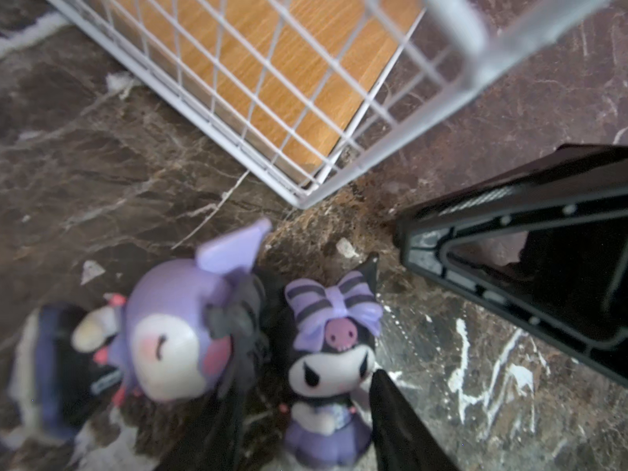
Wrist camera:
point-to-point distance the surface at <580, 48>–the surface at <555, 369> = 24.4 cm
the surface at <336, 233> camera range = 12.1 cm
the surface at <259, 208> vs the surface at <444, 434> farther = The surface at <444, 434>
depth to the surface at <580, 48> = 22.8 cm
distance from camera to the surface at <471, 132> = 16.4 cm
